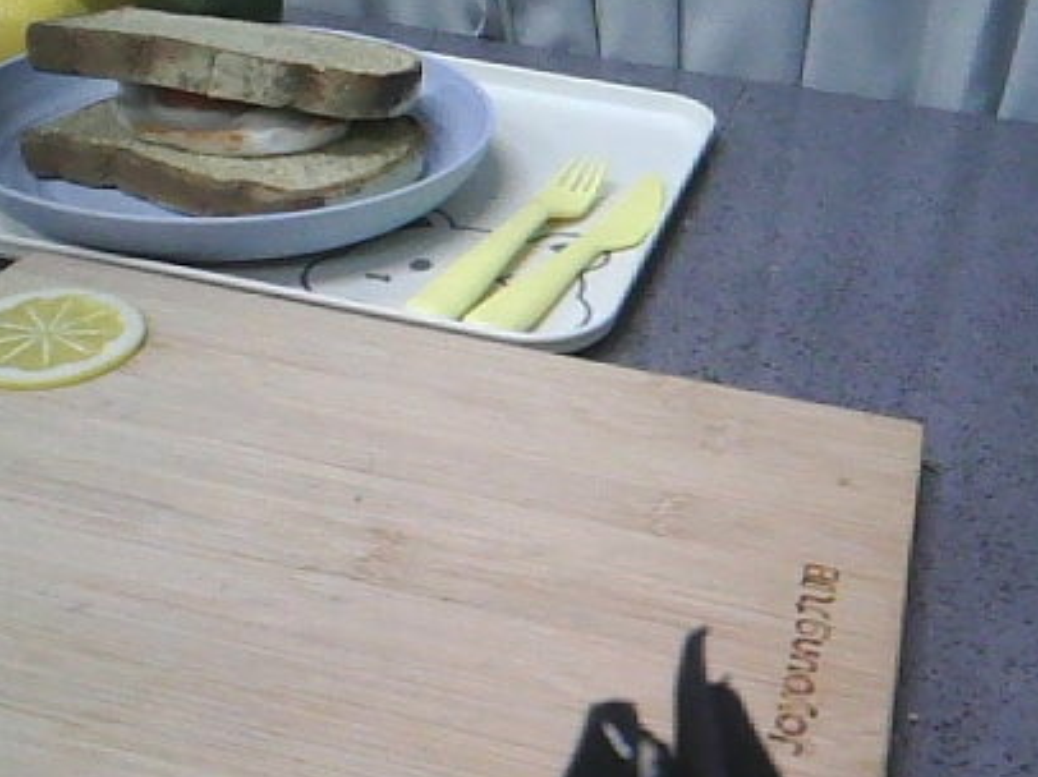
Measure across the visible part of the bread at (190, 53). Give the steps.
Actual span: about 15.8 cm
Opposite edges: (28, 30), (420, 86)
Apparent span = sqrt((420 - 28)^2 + (86 - 30)^2) = 396 px
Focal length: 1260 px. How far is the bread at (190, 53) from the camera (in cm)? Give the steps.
Distance from the camera = focal length * actual span / apparent span = 1260 * 15.8 / 396 = 50.3 cm
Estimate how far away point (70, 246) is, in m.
0.496
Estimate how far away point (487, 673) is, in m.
0.312
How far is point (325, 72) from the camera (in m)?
0.507
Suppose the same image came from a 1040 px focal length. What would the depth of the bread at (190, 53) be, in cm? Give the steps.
Distance from the camera = focal length * actual span / apparent span = 1040 * 15.8 / 396 = 41.5 cm
